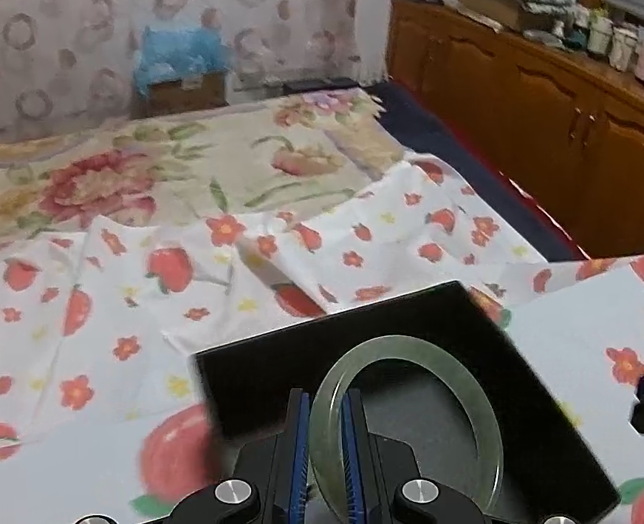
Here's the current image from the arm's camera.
Depth of the spot at pixel 520,275 from the viewer? Round it.
=> 62 cm.
In the actual world, the spot at pixel 72,258 is how far from the spot at pixel 449,28? Round it.
=> 165 cm.
Give the depth of the spot at pixel 521,293 relative to the camera. Round it.
=> 55 cm.
Which of the two, the spot at pixel 314,8 or the spot at pixel 72,258, is further from the camera?
=> The spot at pixel 314,8.
What is the distance between the camera and the spot at pixel 507,108? Round it.
=> 149 cm.
At what distance from the camera does the spot at pixel 449,28 appear? Round it.
=> 165 cm.
Is the spot at pixel 143,358 nearer than 70 cm to the camera or not? True or false?
=> True.
